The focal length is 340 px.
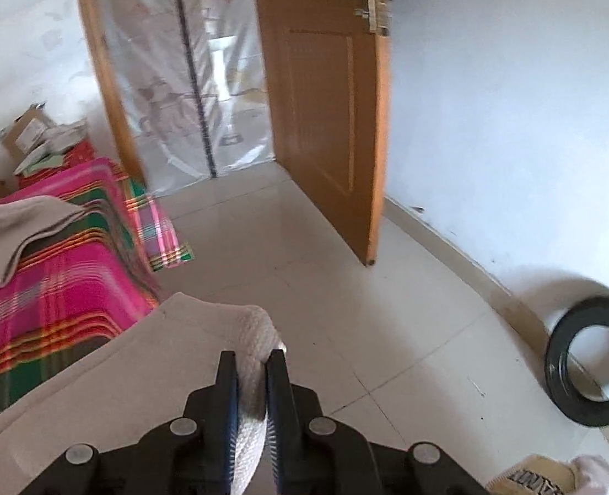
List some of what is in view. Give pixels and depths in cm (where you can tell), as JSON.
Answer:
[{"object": "black tyre", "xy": [597, 358]}, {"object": "open wooden door", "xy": [322, 67], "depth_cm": 111.2}, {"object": "plastic-covered doorway", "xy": [189, 49], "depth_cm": 144.2}, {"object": "tiled floor", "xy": [366, 303], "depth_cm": 117.0}]

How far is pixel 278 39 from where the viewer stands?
4.499 ft

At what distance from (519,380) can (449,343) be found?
290 millimetres

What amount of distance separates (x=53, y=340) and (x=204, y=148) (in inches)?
68.36

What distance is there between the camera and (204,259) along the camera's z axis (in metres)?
1.37

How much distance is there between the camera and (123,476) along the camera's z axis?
57mm

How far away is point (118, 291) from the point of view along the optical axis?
278 mm

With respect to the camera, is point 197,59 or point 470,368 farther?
point 197,59

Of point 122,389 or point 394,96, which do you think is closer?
point 122,389

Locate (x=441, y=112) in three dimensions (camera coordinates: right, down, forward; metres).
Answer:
(0.490, -0.470, 1.049)

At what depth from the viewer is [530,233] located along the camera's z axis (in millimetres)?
898

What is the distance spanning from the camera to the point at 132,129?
58.57 inches

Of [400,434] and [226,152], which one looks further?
[226,152]

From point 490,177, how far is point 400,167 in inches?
18.27

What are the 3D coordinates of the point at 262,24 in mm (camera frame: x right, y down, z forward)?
(-167, -1150, 1462)

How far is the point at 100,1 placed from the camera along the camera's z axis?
1.04 m

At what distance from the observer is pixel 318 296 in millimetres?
1205

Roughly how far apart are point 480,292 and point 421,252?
0.31 metres
